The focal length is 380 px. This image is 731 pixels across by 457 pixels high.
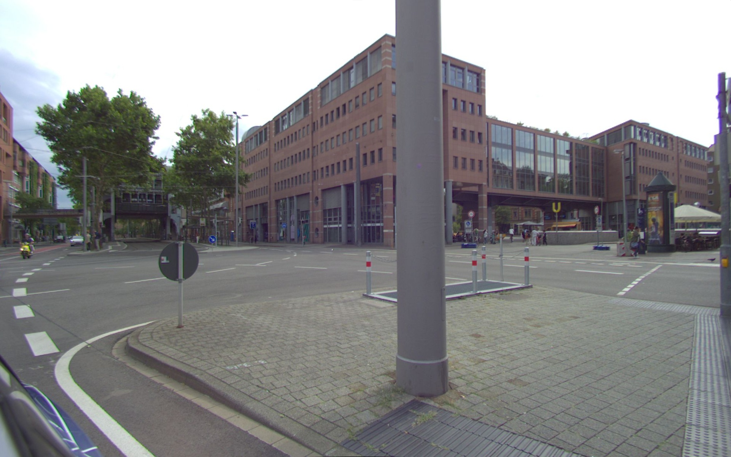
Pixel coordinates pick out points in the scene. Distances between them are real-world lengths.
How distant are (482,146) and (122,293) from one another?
41.6 meters

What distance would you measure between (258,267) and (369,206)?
26119 mm

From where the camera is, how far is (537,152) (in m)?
60.2

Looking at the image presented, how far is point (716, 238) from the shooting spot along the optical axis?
29533 millimetres

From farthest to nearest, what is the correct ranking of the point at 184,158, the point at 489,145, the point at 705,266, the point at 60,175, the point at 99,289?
the point at 60,175 → the point at 489,145 → the point at 184,158 → the point at 705,266 → the point at 99,289

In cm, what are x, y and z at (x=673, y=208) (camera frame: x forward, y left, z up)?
(2480, -2047, 121)

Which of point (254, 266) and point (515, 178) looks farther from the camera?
point (515, 178)

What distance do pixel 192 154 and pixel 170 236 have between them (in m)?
26.2

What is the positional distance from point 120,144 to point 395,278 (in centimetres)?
3678

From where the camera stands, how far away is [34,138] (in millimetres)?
35159

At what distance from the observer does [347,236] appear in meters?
44.1

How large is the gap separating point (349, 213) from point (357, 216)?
6.81 meters

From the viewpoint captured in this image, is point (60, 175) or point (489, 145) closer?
point (489, 145)

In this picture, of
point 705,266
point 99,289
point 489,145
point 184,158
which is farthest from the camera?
point 489,145

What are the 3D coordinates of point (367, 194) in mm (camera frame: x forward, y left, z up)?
(42405, -821, 3608)

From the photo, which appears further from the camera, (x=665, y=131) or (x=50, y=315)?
(x=665, y=131)

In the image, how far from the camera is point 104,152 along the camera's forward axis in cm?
3516

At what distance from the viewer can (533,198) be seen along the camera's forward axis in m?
63.7

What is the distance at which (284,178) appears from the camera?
58.3 m

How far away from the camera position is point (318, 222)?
161 ft

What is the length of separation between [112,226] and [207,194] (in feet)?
81.3

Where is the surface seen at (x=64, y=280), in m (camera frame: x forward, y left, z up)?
(12.60, 9.78, -1.73)

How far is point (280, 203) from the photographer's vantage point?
207ft
